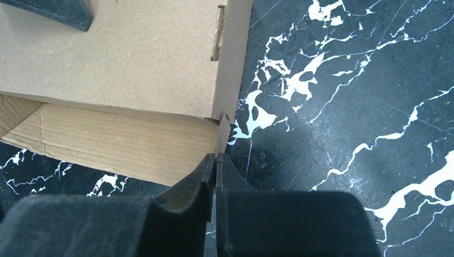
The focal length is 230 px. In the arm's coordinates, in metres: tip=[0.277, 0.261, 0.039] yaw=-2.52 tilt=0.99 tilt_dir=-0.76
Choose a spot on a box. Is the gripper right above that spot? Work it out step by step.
Box: pixel (119, 97)
Going straight down, the gripper lands at: (224, 157)
Gap right in the picture ≈ -0.050 m
Gap up in the picture ≈ 0.036 m
Picture right, in the arm's axes = (cos(yaw), sin(yaw)) = (cos(-2.52), sin(-2.52)) = (-0.813, -0.582)
Picture up, in the arm's axes = (-sin(yaw), cos(yaw)) = (0.582, -0.813)
Move = gap right * picture right + gap up * picture up = -0.050 * (-0.813, -0.582) + 0.036 * (0.582, -0.813) = (0.062, 0.000) m
Target = tip + move = (0.277, 0.261) + (0.062, 0.000) = (0.339, 0.261) m
Length of the move = sqrt(0.062^2 + 0.000^2) = 0.062 m
Lined up (within 0.02 m)? 0.062 >= 0.02, so no
